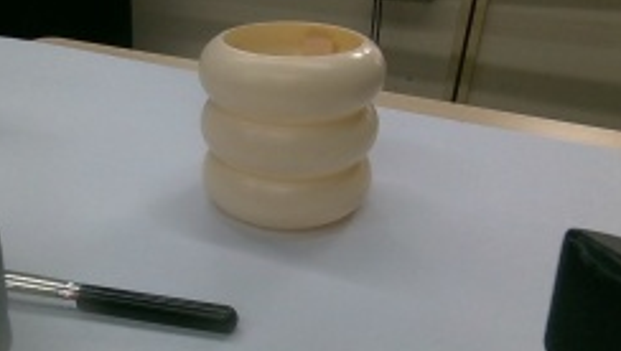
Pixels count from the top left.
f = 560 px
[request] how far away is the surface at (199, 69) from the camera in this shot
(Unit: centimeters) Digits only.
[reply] 30.2
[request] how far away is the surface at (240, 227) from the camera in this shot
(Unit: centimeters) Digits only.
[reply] 31.8
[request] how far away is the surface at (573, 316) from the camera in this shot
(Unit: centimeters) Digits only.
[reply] 8.6
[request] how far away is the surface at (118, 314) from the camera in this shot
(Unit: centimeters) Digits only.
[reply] 23.9
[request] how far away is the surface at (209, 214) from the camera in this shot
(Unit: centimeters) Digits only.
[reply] 32.6
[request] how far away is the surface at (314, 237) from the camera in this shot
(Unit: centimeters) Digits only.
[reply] 31.3
